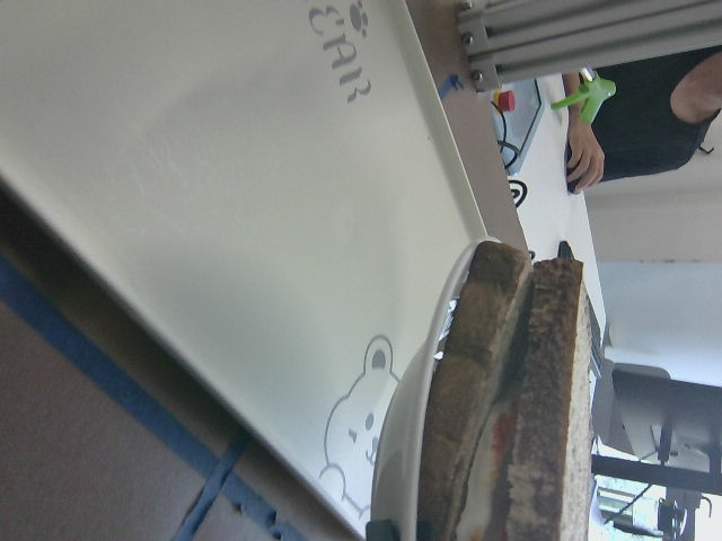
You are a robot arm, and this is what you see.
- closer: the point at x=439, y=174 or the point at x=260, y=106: The point at x=260, y=106
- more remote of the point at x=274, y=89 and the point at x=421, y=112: The point at x=421, y=112
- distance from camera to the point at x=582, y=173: 117.3 cm
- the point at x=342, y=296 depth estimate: 30.6 cm
